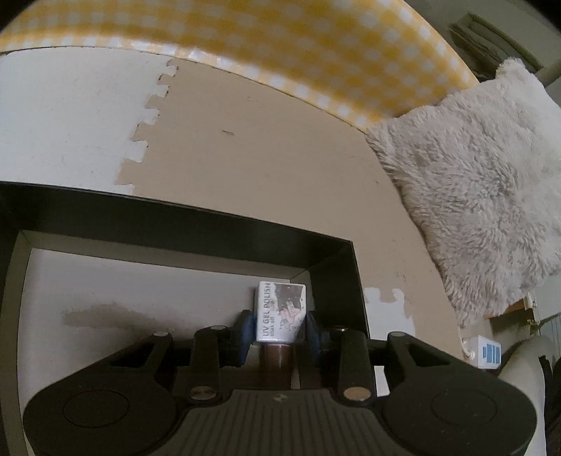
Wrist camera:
Q: Find the depth of the point located at 281,314. (in mm) Answer in a sentence.
A: Its depth is about 155 mm.
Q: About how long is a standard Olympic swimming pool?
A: 50 metres
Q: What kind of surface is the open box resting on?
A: Beige and white mats with jigsaw edges
Q: Where along the depth axis is the spot at 239,242, counting from the camera, in mm? Tell me briefly.
A: Looks like 138 mm.
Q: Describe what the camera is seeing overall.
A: Two black gripper fingers are closed around a small whitish object with something dark brown below it, over an open box with black sides and a grey inside. Around the box are interlocking mats, with a patterned cloth at the top. Something pale and fluffy lies on the right.
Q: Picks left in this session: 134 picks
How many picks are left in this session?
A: 134 picks
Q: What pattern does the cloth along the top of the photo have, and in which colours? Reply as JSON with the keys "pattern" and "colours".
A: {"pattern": "checked", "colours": ["yellow", "white"]}
